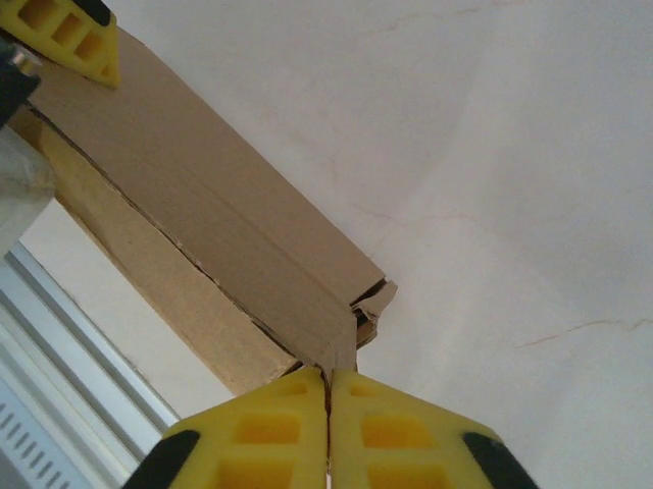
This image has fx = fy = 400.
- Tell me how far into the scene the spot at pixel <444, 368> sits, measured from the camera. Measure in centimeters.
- 29.1 cm
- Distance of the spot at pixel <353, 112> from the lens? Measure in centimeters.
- 32.1 cm
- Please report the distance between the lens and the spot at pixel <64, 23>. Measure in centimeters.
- 13.2 cm
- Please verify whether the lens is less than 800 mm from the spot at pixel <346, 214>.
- Yes
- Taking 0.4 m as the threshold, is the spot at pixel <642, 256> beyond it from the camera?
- No
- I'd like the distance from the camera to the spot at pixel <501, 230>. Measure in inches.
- 11.6 in
